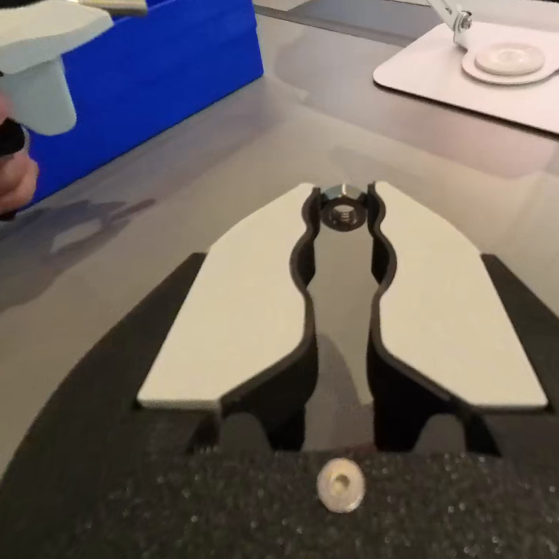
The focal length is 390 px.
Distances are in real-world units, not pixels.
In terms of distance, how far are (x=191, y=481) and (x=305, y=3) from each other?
65.8 centimetres

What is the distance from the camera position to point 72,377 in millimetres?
77

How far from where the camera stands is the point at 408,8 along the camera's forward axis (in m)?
0.447

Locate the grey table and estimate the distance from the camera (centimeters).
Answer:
(534, 255), 20.0 centimeters

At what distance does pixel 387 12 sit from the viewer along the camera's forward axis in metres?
0.451

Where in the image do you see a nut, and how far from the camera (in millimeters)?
[341, 214], 136 millimeters

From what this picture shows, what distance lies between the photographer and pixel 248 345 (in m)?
0.076

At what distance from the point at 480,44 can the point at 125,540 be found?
0.449 meters

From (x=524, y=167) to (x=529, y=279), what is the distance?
3.83 inches

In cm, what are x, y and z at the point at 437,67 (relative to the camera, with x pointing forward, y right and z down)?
(33.6, 15.8, -21.1)

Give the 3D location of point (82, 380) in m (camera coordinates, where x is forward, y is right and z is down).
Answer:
(0.076, -0.031, 0.016)

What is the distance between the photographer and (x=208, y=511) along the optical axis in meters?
0.054

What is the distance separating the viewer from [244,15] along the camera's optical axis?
1.164 ft

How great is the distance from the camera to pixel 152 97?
35.5 cm

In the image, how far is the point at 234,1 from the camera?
341 millimetres
